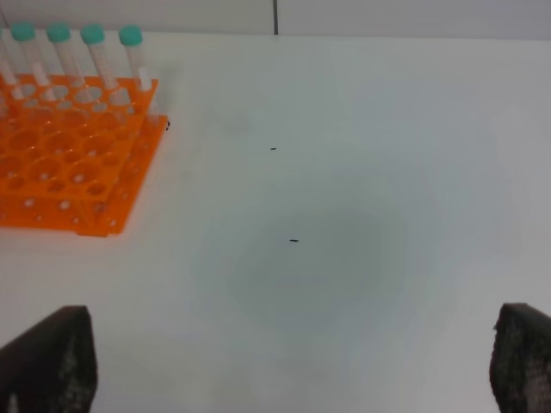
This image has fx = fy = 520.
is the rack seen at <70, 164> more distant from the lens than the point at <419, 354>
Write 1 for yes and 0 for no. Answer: 1
